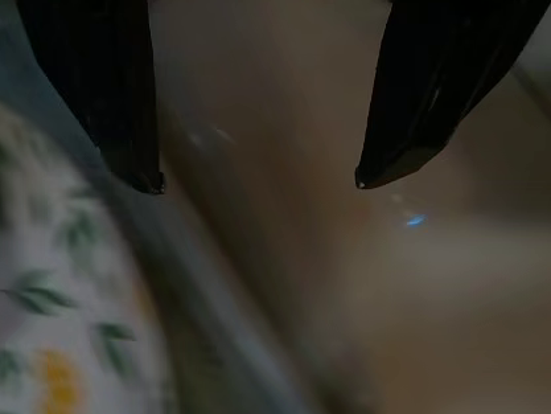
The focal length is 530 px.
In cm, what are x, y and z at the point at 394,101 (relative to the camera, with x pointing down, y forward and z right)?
(-1.8, 9.6, 2.1)

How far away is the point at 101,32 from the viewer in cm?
7.2

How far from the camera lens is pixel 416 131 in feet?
0.296

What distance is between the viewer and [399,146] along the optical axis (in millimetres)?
95

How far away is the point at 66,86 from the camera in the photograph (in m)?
0.077

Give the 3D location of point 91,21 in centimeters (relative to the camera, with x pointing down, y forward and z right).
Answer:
(-2.6, 7.1, -2.5)

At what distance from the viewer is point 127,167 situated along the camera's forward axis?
0.310ft

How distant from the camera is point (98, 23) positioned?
71 millimetres

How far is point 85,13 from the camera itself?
7.0cm

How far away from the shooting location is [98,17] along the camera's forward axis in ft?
0.233

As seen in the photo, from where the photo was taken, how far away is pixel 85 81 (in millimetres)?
76
